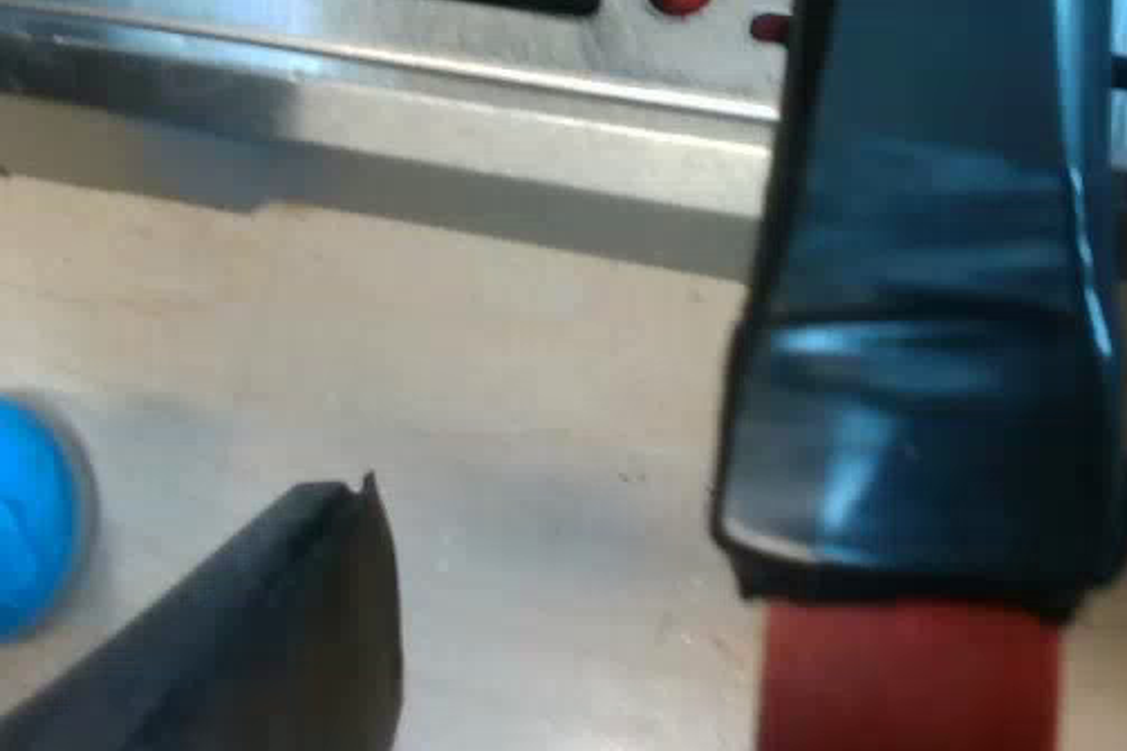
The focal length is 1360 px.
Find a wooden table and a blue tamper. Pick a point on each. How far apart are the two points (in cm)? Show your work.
Wooden table: pixel (449, 348), depth ~ 26.2 cm
Blue tamper: pixel (28, 539), depth ~ 25.5 cm
Offset across the image ~ 8.3 cm
Depth offset = 26.2 - 25.5 = 0.7 cm
Straight-line distance = sqrt(offset across the image**2 + depth offset**2) = sqrt(8.3**2 + 0.7**2) = 8.3 cm
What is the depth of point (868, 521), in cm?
8.5
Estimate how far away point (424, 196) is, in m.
0.228
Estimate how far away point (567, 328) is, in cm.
25.8
